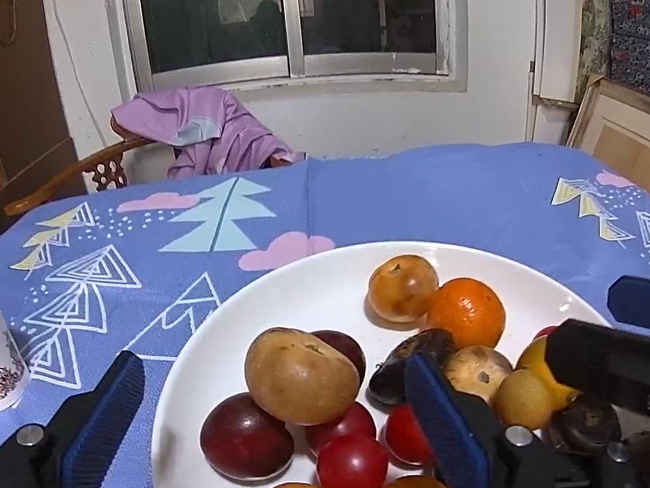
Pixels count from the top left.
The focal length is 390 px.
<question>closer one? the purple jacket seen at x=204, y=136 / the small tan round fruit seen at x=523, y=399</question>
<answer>The small tan round fruit</answer>
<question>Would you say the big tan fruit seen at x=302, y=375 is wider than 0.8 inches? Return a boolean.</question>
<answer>True</answer>
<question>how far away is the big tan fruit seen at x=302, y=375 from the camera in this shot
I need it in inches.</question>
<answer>5.3 inches</answer>
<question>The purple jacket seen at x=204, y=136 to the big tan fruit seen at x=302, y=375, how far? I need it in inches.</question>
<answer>33.9 inches</answer>
